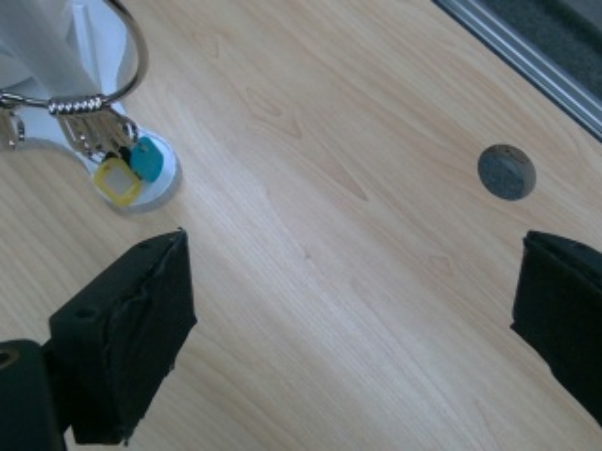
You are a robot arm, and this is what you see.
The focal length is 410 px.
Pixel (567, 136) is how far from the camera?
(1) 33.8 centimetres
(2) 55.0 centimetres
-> (1) 33.8 centimetres
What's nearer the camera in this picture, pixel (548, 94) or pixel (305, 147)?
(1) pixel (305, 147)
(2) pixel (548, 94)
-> (1) pixel (305, 147)
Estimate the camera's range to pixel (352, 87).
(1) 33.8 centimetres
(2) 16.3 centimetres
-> (1) 33.8 centimetres
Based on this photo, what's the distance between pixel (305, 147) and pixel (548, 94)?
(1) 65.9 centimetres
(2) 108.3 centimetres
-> (2) 108.3 centimetres
